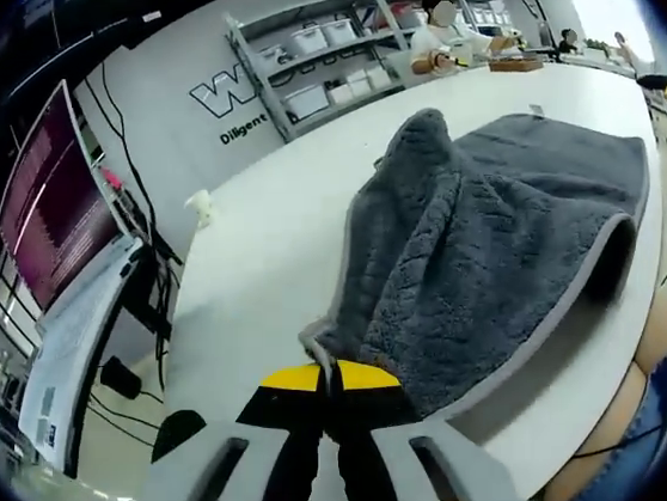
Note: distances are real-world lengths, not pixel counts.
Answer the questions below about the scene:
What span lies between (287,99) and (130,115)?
5.954ft

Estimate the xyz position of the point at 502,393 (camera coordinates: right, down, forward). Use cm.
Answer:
(10.0, 8.4, 10.6)

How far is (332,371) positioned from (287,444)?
48 millimetres

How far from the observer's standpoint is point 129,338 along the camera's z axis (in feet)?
5.548

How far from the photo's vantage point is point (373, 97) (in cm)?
236.7

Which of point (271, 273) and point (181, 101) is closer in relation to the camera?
point (271, 273)

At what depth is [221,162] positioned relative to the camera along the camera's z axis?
2.471 m

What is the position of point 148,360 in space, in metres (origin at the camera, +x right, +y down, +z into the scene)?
(-1.624, 0.978, 1.641)

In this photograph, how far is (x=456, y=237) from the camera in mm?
158

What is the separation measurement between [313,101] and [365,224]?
2549mm

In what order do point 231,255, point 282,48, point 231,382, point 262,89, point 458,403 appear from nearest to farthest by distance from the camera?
point 458,403
point 231,382
point 231,255
point 282,48
point 262,89

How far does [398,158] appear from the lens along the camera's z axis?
0.165 meters

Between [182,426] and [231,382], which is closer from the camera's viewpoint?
[182,426]

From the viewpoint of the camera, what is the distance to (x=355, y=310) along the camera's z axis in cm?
15.4

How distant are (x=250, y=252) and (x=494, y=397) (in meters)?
0.362

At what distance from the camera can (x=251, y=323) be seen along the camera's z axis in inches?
10.00

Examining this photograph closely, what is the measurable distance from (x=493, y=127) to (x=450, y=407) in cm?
46.5

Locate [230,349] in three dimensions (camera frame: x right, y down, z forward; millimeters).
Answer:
(-108, 104, 235)

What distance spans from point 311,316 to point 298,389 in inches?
5.79

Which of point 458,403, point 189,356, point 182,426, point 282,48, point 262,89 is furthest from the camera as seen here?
point 262,89

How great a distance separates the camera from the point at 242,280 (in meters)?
0.330

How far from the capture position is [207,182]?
2517mm

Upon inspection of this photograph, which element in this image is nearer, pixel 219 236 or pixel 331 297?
pixel 331 297
